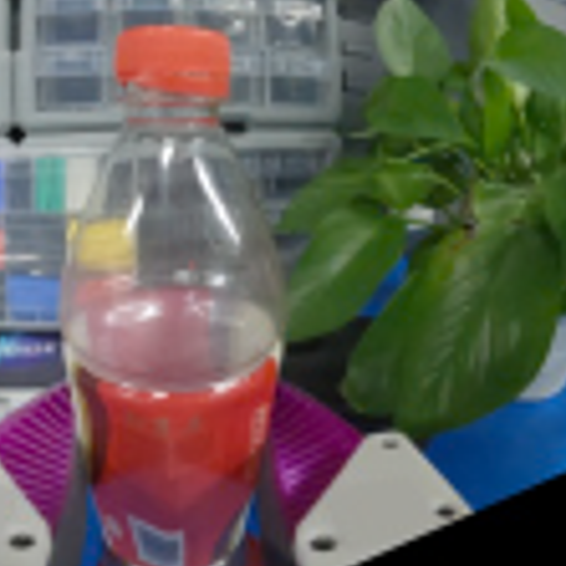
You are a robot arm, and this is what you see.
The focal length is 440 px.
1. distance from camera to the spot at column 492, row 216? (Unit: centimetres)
I'd estimate 18.5 centimetres.
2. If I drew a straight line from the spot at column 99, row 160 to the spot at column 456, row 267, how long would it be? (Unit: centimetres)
~24.2 centimetres
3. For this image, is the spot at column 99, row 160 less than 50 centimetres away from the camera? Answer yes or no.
yes
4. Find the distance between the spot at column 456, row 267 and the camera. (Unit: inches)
Its depth is about 7.3 inches.
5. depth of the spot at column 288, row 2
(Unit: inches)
12.8 inches from the camera.
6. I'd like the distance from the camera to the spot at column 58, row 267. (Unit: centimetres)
Close to 28.3 centimetres.
